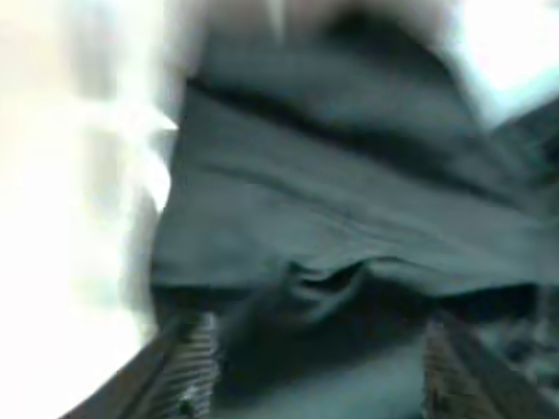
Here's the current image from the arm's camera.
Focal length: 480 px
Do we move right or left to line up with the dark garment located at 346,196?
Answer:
Right, as far as I can tell.
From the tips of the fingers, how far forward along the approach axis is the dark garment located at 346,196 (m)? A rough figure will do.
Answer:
The dark garment located at 346,196 is 0.11 metres ahead.
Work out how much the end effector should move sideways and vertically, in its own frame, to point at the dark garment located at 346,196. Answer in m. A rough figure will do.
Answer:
Move the gripper 0.02 metres to the right and 0.03 metres down.
